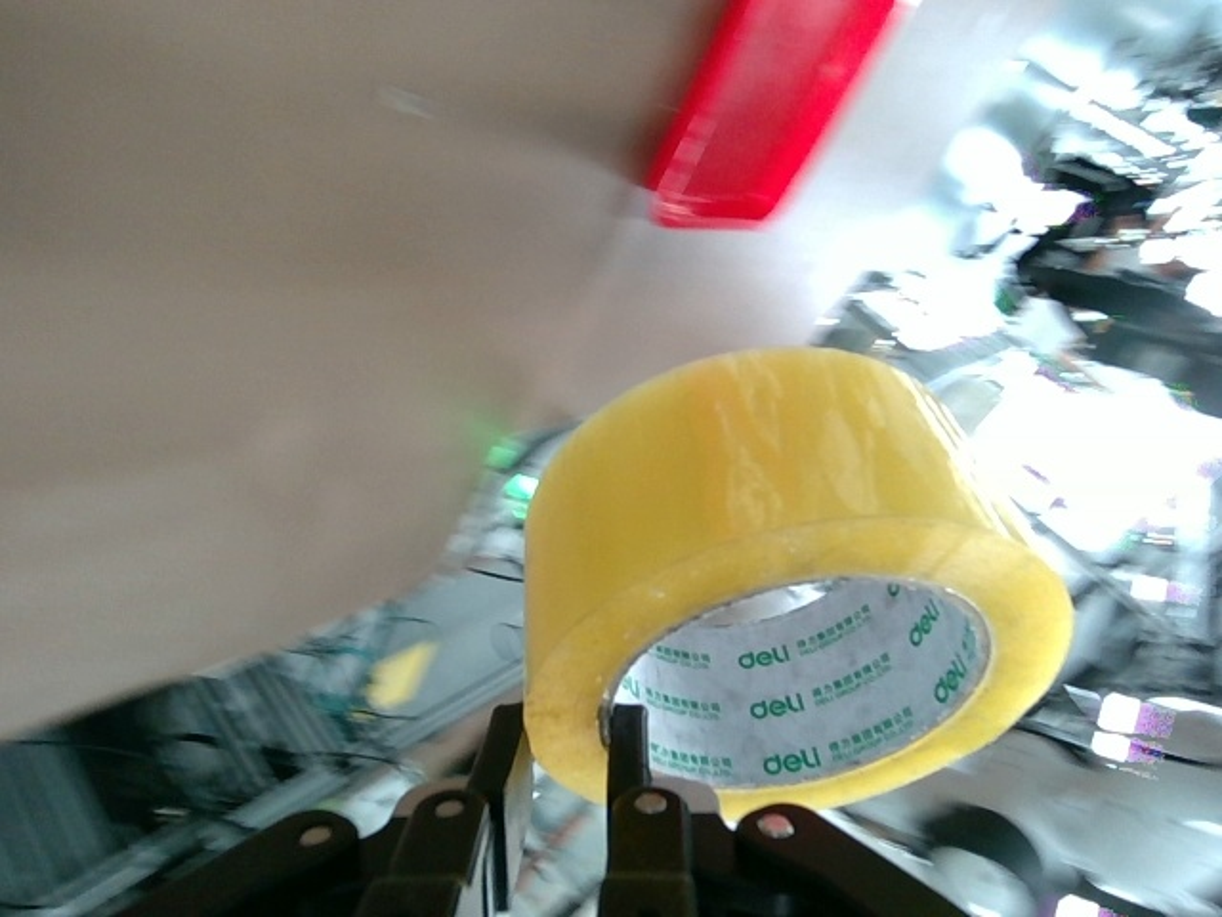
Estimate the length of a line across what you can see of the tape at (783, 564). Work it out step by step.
Physical span ≈ 9.8 cm
Edge pixels: (526, 579), (1067, 590)
Span in the image = √((1067 − 526)² + (590 − 579)²) = 541 px
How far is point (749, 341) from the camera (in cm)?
124.6
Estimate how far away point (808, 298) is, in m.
1.31
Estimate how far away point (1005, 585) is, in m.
0.13
